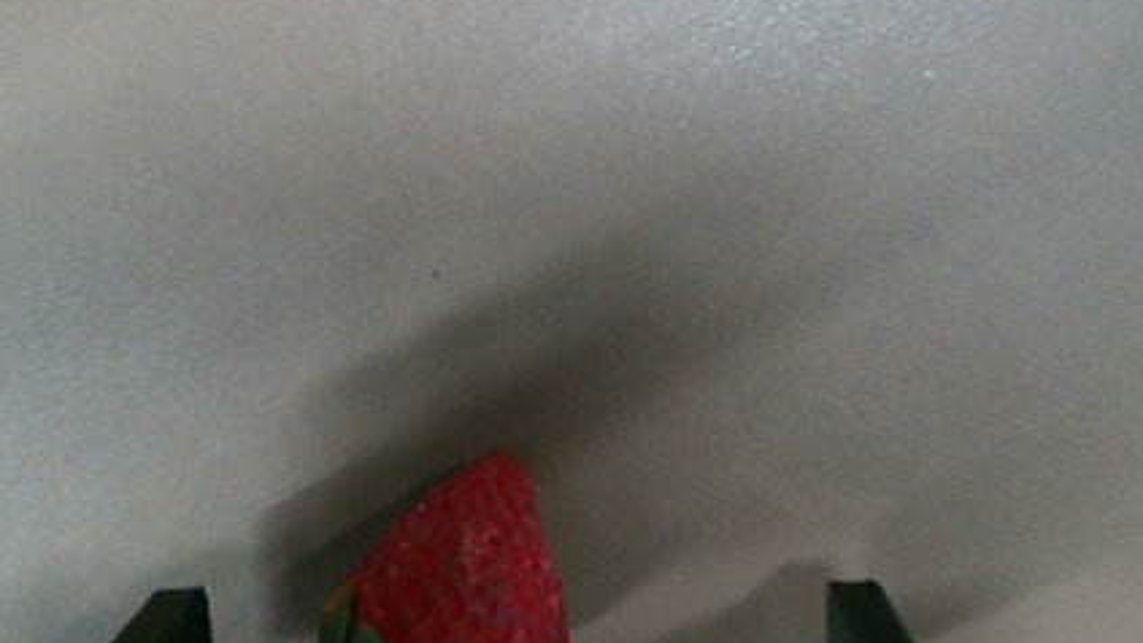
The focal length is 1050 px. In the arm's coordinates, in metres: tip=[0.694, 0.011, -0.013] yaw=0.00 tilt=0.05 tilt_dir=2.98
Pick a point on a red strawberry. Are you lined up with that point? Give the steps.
Red strawberry: pixel (441, 636)
Where the gripper would land: (521, 603)
Error right in the picture ≈ -0.006 m
Error up in the picture ≈ 0.011 m (measured in the arm's xy plane; from this camera angle, the point appears below the landing spot)
Picture right, in the arm's axes = (cos(yaw), sin(yaw)) = (cos(0.00), sin(0.00)) = (1.000, 0.000)
Picture up, in the arm's axes = (-sin(yaw), cos(yaw)) = (0.000, 1.000)
Move = error right × picture right + error up × picture up = -0.006 × (1.000, 0.000) + 0.011 × (0.000, 1.000) = (-0.006, 0.011) m
New position = tip + move = (0.694, 0.011) + (-0.006, 0.011) = (0.688, 0.022) m
Length of the move = √((-0.006)² + 0.011²) = 0.013 m
Lined up (within 0.02 m)? 0.013 < 0.02, so yes
